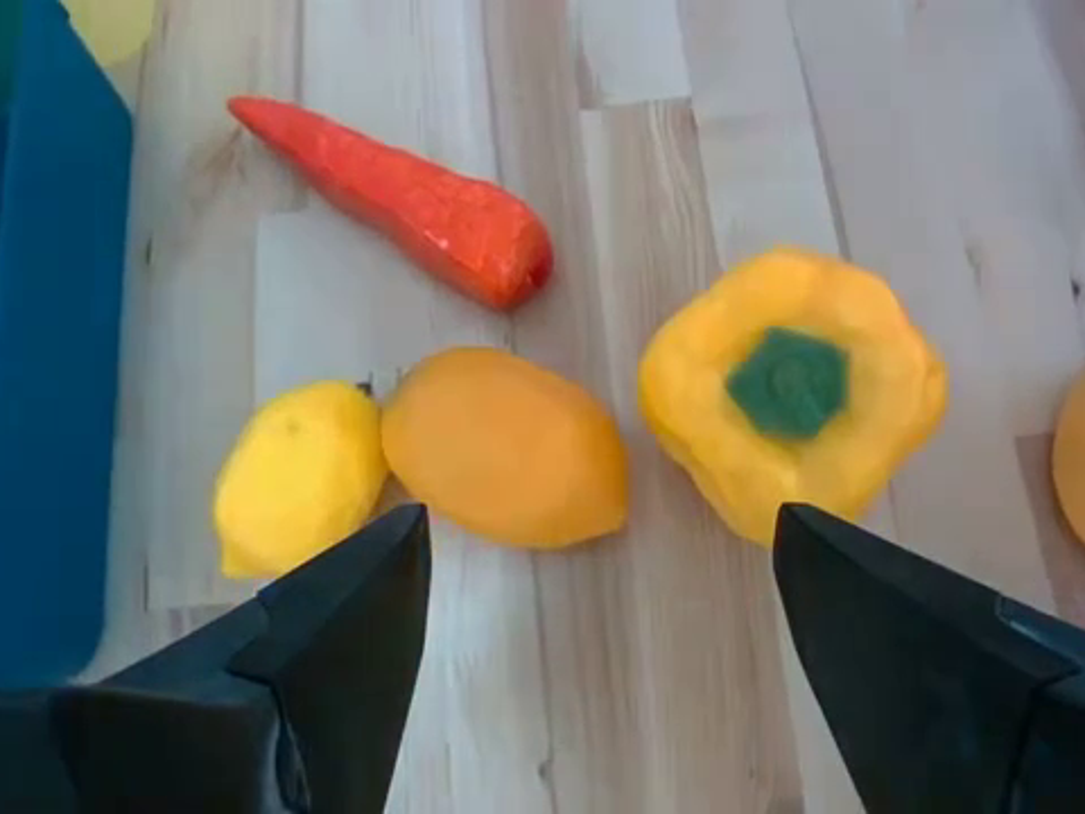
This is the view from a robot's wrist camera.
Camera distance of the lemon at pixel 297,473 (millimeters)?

217 mm

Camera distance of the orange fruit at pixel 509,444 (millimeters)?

205 mm

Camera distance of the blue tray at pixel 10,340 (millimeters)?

214 mm

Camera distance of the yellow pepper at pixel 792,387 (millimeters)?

180 mm

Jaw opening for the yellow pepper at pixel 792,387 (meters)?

0.069 m

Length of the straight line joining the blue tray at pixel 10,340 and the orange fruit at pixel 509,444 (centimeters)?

15.2 cm

